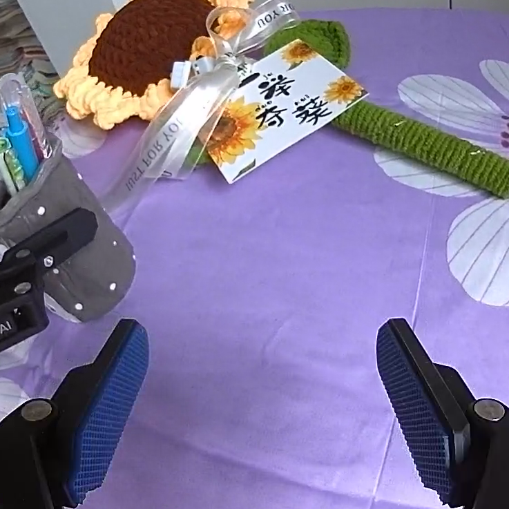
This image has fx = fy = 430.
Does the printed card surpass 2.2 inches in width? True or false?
True
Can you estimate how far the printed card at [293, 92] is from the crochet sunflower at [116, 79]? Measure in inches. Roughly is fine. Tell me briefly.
Close to 6 inches.
